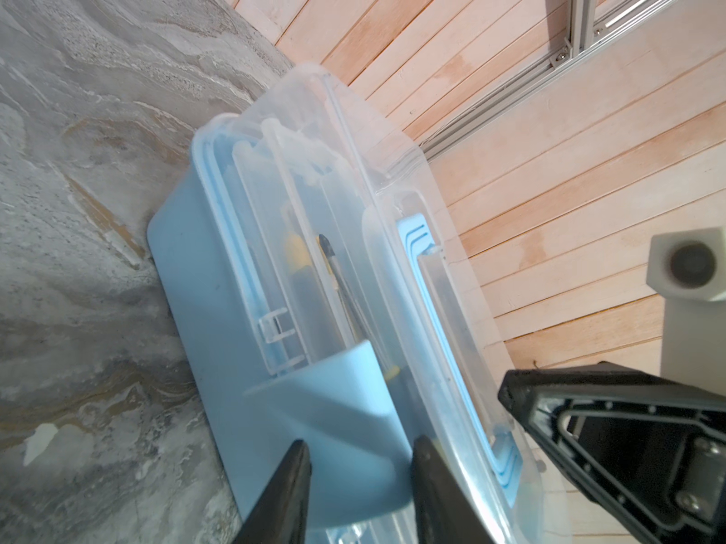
Tell me the distance between the light blue box at [216, 306] and pixel [198, 437]. A rough figure will do.
66 millimetres

What distance separates the light blue box at [216, 306] from the camera? A rough figure will do.
141 millimetres

Distance of the blue side latch at [343, 405] from the lens? A rough figure will do.
94 millimetres

Along the viewing direction, how far away is pixel [367, 346]? A rough figure will do.
98 millimetres

Work out whether pixel [610, 62] or pixel [74, 156] is the more distant one.
pixel [610, 62]

Is it pixel [525, 67] or pixel [198, 437] that's farther from the camera?
pixel [525, 67]

Estimate depth: pixel [599, 379]. A rough figure will do.
150 millimetres

What is the distance between the camera and pixel [367, 239]? A rough figure will do.
112 millimetres

